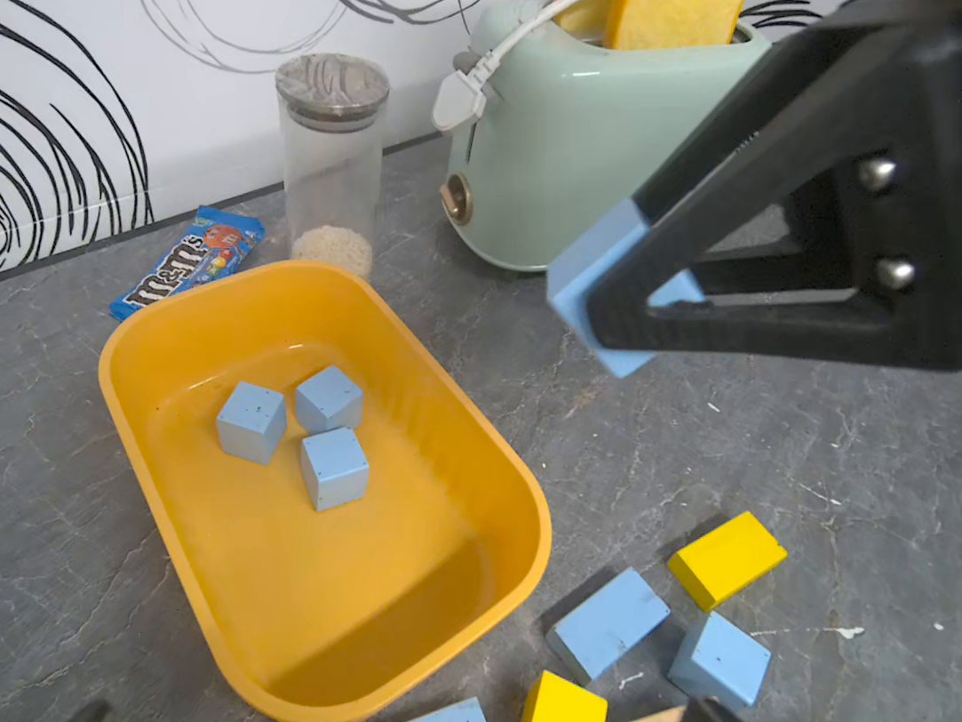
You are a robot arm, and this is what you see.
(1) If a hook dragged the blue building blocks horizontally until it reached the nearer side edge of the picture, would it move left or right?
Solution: left
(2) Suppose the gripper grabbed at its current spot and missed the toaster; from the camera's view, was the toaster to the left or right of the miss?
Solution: right
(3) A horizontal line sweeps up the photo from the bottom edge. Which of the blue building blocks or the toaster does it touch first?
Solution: the blue building blocks
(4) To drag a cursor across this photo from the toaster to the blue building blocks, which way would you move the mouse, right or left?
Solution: left
